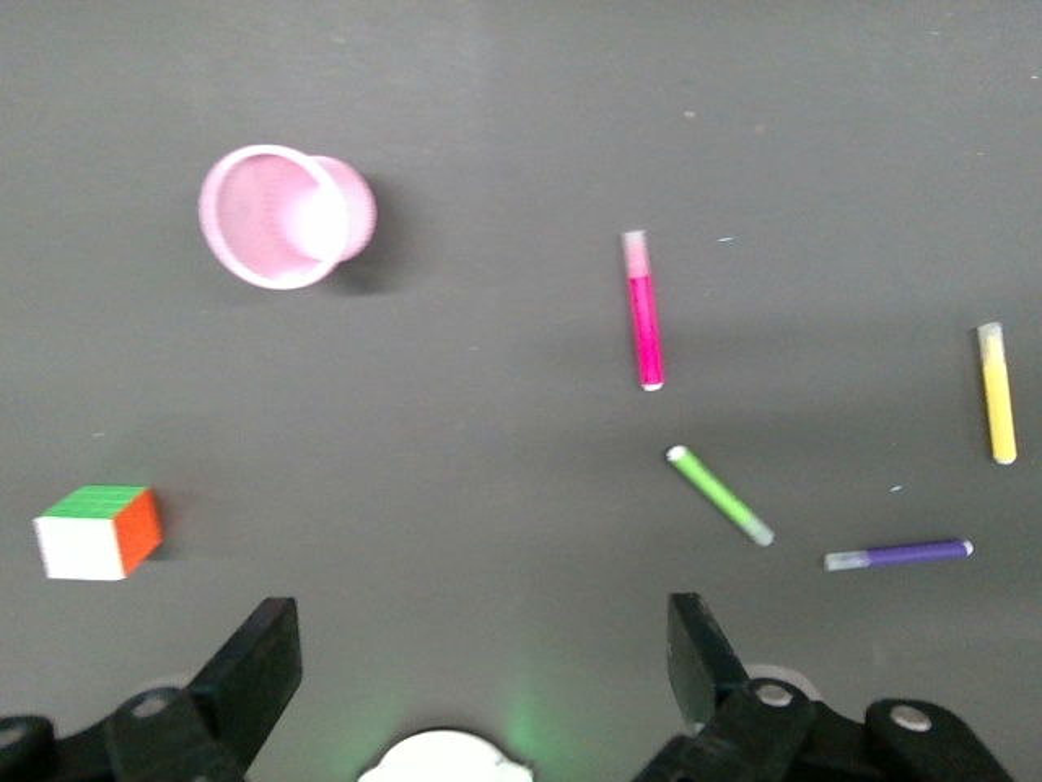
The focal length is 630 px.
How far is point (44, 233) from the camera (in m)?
0.500
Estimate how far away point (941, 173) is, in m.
0.484
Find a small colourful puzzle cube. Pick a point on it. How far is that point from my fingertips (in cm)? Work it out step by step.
Where the fingertips would meet: at (486, 636), depth ≈ 16.4 cm
Small colourful puzzle cube: at (98, 531), depth ≈ 52.5 cm
Forward = object depth − fingertip depth = 52.5 − 16.4 = 36.1 cm
Right of the fingertips ≈ -34.9 cm
Down from the fingertips ≈ 5.0 cm
Total distance = √(forward² + right² + down²) = √(36.1² + (-34.9)² + 5.0²) = 50.5 cm
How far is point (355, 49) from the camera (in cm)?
45.6
